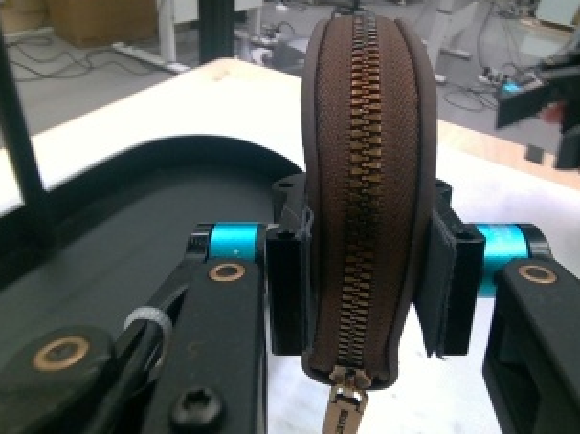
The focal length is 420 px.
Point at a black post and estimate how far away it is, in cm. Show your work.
Position in the image: (213, 31)
Opposite edges: (200, 19), (232, 19)
Size in the image = 232 - 200 = 32 px
True size ≈ 9.6 cm
Distance = focal length * true size / size in the image = 420 * 9.6 / 32 = 126.0 cm
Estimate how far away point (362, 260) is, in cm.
8.8
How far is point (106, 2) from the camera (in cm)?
210.8
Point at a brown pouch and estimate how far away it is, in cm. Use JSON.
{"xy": [368, 79], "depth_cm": 8.3}
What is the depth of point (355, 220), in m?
0.085
